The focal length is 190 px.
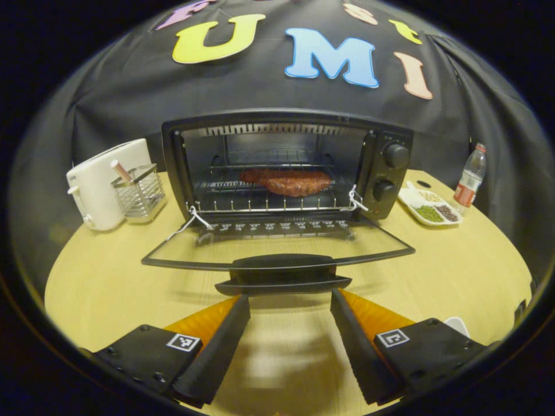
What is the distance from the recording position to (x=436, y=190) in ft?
1.48

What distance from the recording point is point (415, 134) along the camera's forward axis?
55.3cm

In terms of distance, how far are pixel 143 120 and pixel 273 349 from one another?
785 millimetres

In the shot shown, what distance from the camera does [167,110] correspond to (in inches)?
18.56

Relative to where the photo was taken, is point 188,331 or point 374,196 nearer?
point 188,331

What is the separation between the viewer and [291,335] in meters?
0.15

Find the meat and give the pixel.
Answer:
[287,181]

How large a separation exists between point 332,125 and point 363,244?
207mm

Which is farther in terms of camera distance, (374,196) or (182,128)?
(374,196)

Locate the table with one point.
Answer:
[104, 283]

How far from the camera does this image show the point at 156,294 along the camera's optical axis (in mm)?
186

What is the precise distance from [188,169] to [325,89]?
0.55 m

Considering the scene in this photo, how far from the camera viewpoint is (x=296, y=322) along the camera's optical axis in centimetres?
16.6

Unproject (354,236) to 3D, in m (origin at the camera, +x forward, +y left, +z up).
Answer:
(0.287, -0.129, -0.054)

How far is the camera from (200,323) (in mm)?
88

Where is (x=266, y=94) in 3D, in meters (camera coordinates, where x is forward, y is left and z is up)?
(0.500, 0.041, 0.423)

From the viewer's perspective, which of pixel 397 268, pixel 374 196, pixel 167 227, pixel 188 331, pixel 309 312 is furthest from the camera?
pixel 167 227

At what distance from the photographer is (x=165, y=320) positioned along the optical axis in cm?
15.2

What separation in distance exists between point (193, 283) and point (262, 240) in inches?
5.21
